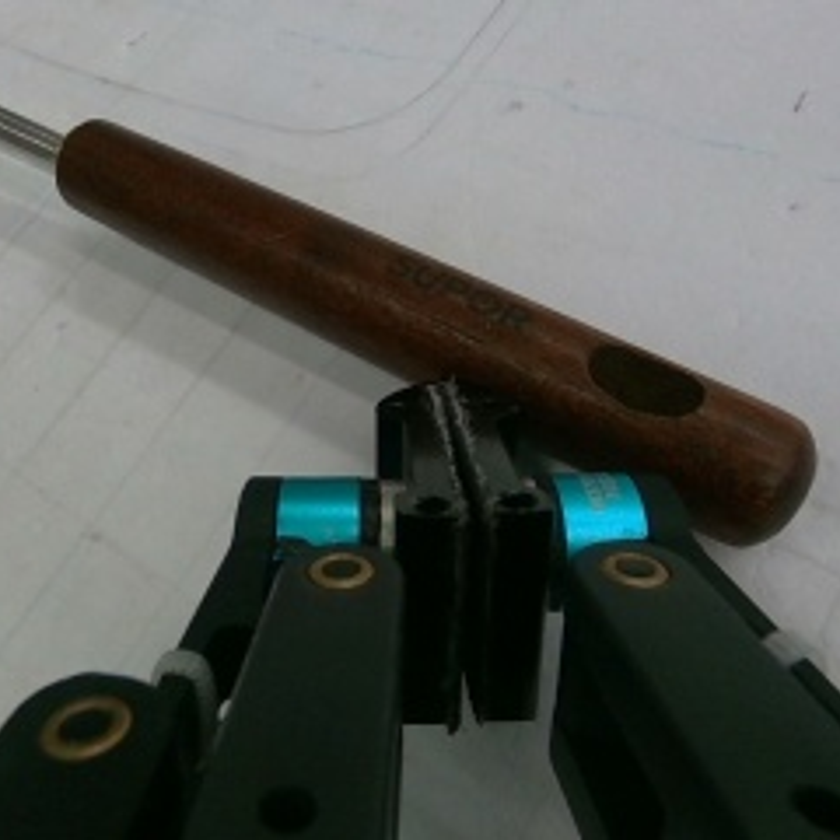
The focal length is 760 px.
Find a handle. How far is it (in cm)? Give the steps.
Pixel: (407, 299)
Edges: (408, 378), (457, 269)
Span in pixels = √((457 − 408)² + (378 − 269)²) = 120 px
True span ≈ 1.7 cm
Depth = focal length × true span ÷ span in pixels = 760 × 1.7 ÷ 120 = 10.8 cm
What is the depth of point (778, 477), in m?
0.087
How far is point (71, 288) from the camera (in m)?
0.146
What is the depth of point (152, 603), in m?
0.115
